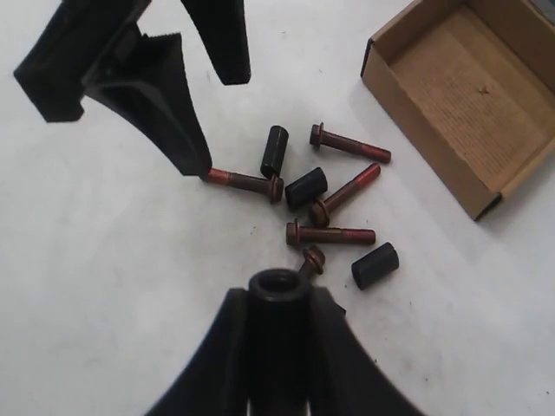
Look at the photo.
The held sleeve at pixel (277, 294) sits 10.5 cm from the camera.
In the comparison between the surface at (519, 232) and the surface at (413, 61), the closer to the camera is the surface at (519, 232).
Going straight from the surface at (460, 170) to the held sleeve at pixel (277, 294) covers 23.6 cm.
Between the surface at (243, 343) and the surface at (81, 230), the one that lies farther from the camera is the surface at (81, 230).
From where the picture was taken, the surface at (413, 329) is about 27.7 cm away.
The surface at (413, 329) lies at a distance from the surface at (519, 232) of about 11.0 cm.
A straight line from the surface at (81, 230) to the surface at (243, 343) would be 23.5 cm long.
